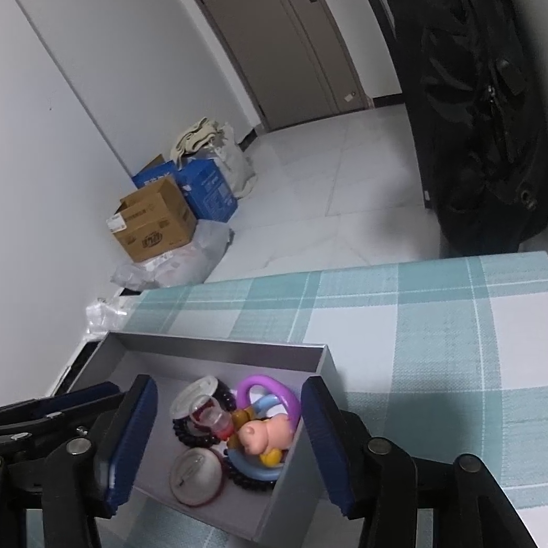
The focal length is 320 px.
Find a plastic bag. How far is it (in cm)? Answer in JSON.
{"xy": [189, 264], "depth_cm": 109.9}
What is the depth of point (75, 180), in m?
1.069
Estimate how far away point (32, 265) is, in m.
0.941
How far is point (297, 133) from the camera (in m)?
1.985
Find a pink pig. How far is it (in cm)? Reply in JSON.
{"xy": [270, 434], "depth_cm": 15.6}
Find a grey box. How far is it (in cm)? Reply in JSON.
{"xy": [275, 519], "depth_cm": 10.6}
